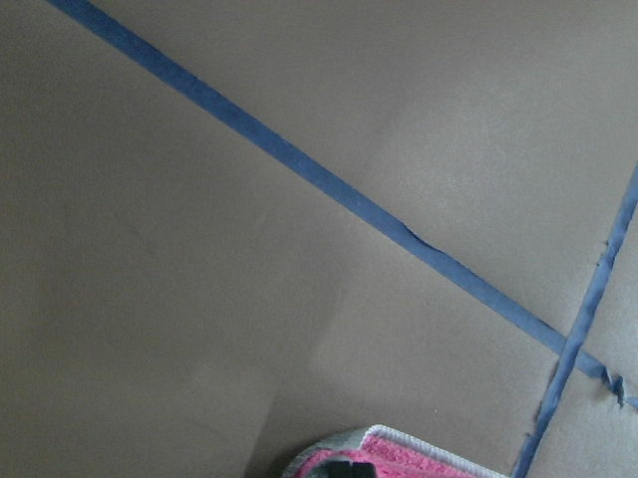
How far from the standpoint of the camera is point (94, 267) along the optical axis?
0.183m

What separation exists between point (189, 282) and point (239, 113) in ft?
0.254

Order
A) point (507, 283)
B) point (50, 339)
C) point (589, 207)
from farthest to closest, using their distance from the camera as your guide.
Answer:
point (589, 207)
point (507, 283)
point (50, 339)

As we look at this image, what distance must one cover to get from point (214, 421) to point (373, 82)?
171 millimetres

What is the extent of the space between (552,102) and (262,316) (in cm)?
19.8

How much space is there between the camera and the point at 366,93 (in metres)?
0.225

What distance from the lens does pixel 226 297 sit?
196 mm

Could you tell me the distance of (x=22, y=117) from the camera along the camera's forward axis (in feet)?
0.596

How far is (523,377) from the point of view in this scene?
9.18 inches

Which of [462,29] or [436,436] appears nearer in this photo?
[436,436]

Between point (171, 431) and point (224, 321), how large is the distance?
47mm

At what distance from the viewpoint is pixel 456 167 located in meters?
0.235

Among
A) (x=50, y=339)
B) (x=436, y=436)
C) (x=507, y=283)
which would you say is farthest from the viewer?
(x=507, y=283)

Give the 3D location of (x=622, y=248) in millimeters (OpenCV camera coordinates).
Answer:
(171, 4, 261)

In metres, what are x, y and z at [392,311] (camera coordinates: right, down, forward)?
(0.034, 0.033, 0.217)

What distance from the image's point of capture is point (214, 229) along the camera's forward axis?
0.649 feet

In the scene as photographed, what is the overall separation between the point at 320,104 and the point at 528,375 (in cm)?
17.0

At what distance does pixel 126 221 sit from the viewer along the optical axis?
0.188 metres

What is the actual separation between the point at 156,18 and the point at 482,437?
0.800 feet

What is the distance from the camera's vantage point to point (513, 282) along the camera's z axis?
0.237m

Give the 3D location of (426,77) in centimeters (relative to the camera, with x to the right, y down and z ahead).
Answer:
(5.4, -8.4, 23.6)

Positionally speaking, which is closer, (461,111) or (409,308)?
(409,308)

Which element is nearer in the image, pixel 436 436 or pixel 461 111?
pixel 436 436
